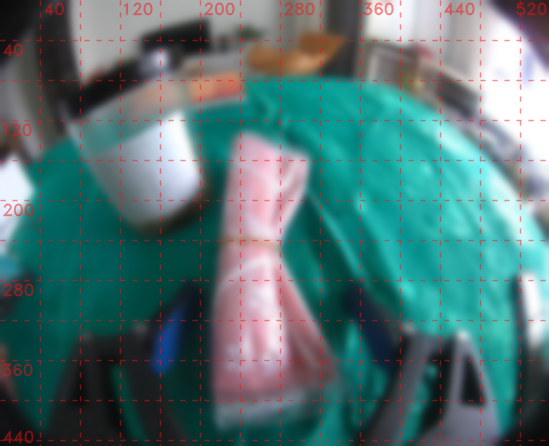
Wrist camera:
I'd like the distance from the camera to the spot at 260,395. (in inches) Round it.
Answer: about 2 inches
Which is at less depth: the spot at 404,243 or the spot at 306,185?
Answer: the spot at 404,243
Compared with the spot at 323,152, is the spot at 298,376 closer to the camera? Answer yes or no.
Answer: yes
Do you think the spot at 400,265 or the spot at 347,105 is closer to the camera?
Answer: the spot at 400,265
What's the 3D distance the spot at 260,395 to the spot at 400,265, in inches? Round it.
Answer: about 4 inches
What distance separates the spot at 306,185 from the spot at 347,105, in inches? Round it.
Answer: about 9 inches
